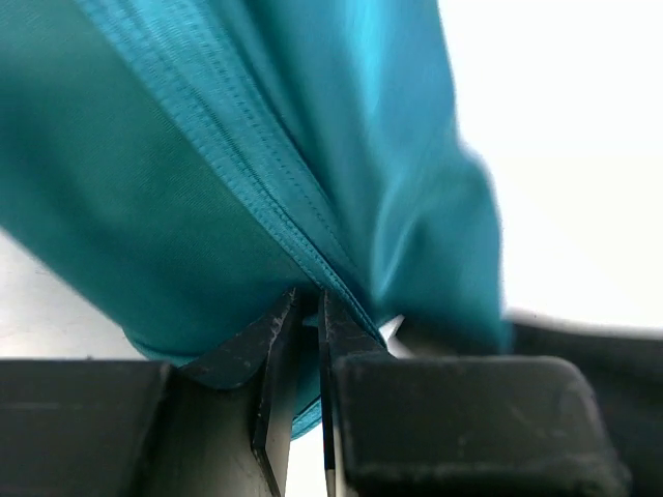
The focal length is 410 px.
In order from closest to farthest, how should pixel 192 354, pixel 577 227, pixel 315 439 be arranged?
pixel 192 354 → pixel 315 439 → pixel 577 227

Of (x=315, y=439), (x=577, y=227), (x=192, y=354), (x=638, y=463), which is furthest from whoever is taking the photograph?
(x=577, y=227)

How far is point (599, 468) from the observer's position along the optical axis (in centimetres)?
3.0

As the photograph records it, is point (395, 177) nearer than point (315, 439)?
Yes

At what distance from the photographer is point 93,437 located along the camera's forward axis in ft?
0.10

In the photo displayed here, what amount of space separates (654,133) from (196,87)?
0.23 metres

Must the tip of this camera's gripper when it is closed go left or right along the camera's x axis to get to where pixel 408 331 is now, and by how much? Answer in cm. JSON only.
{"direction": "right", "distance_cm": 3.1}

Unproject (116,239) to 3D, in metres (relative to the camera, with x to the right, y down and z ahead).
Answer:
(-0.063, -0.004, 0.123)

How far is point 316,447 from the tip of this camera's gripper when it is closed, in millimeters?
74

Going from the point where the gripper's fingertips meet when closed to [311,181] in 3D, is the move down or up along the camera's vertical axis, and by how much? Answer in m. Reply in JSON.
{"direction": "up", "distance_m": 0.040}

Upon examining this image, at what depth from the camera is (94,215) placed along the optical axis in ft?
0.39

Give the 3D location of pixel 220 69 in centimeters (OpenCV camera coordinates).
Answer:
(-3.0, -5.3, 11.8)

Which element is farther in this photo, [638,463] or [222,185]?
[222,185]

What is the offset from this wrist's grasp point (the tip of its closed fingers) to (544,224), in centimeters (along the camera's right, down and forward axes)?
(11.2, -3.0, 4.5)

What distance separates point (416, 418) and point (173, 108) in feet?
0.37

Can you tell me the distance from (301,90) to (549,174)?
0.13 m

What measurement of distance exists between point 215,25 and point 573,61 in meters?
0.15

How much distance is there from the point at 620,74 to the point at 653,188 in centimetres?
7.2

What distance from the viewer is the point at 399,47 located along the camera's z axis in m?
0.14

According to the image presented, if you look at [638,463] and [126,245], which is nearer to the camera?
[638,463]

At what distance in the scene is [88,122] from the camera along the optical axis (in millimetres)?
112

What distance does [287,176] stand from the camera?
132mm

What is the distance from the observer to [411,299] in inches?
5.14

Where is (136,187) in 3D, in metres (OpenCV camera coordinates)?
(-0.056, -0.019, 0.120)

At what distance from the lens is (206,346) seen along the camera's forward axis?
142 mm

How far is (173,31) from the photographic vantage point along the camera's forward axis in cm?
11.1

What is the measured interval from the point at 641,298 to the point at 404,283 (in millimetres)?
201
